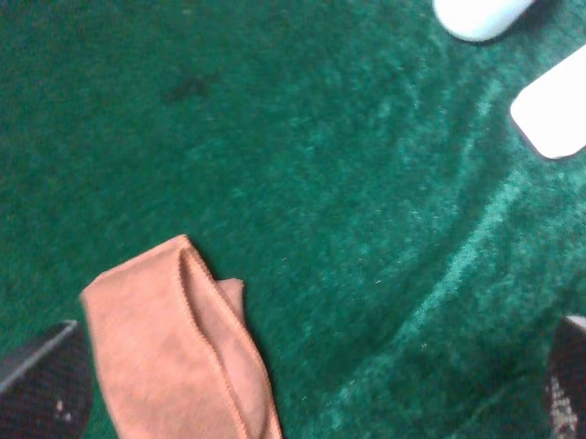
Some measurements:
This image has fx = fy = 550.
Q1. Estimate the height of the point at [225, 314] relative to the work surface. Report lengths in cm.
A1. 2 cm

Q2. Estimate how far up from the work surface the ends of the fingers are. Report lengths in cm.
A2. 27 cm

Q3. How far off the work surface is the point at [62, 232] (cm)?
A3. 0 cm

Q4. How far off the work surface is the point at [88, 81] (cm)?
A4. 0 cm

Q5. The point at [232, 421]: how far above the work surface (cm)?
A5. 4 cm

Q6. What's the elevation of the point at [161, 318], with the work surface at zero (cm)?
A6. 3 cm

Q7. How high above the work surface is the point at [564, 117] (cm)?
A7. 2 cm

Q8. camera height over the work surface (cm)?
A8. 40 cm

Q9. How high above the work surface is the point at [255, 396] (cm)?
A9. 3 cm

